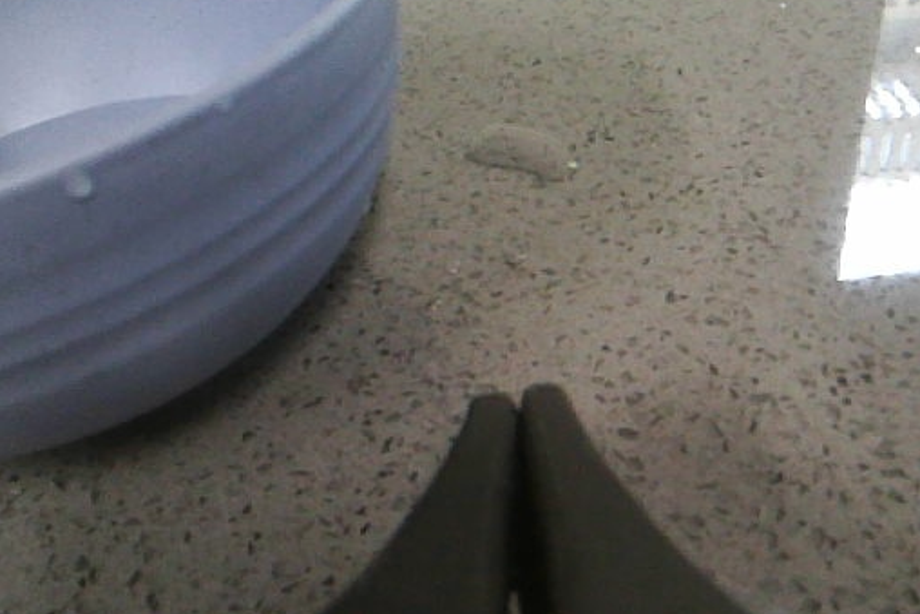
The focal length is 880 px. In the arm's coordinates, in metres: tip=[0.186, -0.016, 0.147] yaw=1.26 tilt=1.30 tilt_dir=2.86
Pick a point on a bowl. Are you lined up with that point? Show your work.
Bowl: at (169, 47)
Going straight down, the gripper lands at: (555, 588)
Gap right in the image ≈ -0.091 m
Gap up in the image ≈ 0.139 m
Image right, in the arm's axes = (cos(yaw), sin(yaw)) = (cos(1.26), sin(1.26)) = (0.306, 0.952)
Image up, in the arm's axes = (-sin(yaw), cos(yaw)) = (-0.952, 0.306)
Move = gap right · image right + gap up · image up = -0.091 · (0.306, 0.952) + 0.139 · (-0.952, 0.306) = (-0.160, -0.044) m
Target = tip + move = (0.186, -0.016) + (-0.160, -0.044) = (0.026, -0.060) m
Distance to move = √((-0.160)² + (-0.044)²) = 0.166 m
Lined up (within 0.02 m)? 0.166 ≥ 0.02, so no
